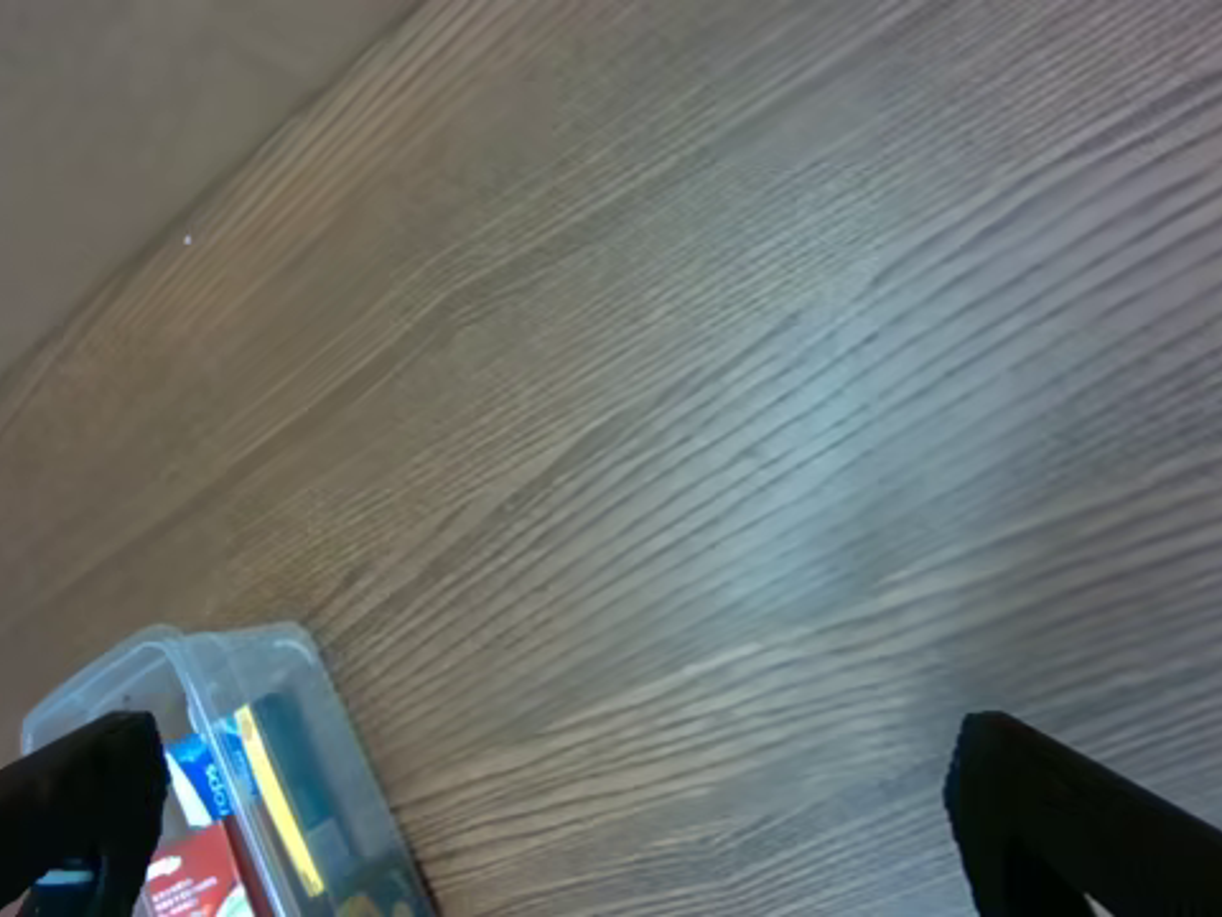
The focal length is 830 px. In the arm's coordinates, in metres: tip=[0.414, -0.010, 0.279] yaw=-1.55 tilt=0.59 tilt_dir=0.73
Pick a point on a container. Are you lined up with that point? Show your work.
Container: at (232, 683)
Where the gripper would land: (815, 541)
Gap right in the picture ≈ -0.275 m
Gap up in the picture ≈ -0.078 m
Picture right, in the arm's axes = (cos(yaw), sin(yaw)) = (cos(-1.55), sin(-1.55)) = (0.021, -1.000)
Picture up, in the arm's axes = (-sin(yaw), cos(yaw)) = (1.000, 0.021)
Move = gap right · picture right + gap up · picture up = -0.275 · (0.021, -1.000) + (-0.078) · (1.000, 0.021) = (-0.084, 0.273) m
Goal = tip + move = (0.414, -0.010) + (-0.084, 0.273) = (0.330, 0.263) m
Distance to move = √((-0.084)² + 0.273²) = 0.286 m
Lined up (within 0.02 m)? 0.286 ≥ 0.02, so no
